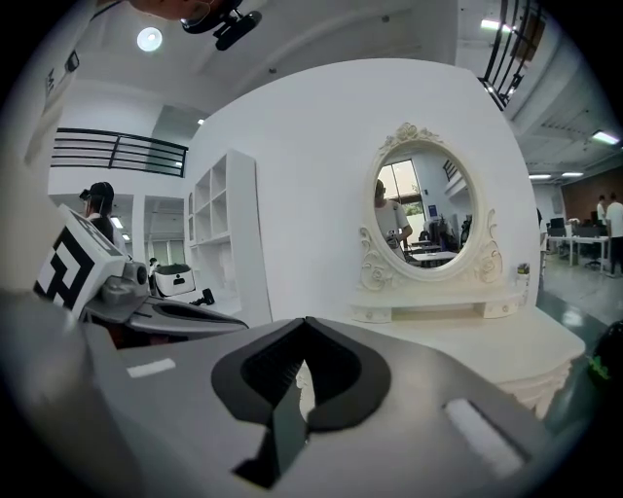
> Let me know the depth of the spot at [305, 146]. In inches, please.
32.6 inches.
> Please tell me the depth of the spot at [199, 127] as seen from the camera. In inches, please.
84.6 inches.
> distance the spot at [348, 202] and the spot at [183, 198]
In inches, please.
129.0 inches.
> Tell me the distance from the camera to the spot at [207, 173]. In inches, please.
44.0 inches.
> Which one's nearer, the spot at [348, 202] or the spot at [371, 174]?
The spot at [371, 174].
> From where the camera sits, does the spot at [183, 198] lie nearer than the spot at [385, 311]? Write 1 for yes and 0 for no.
0
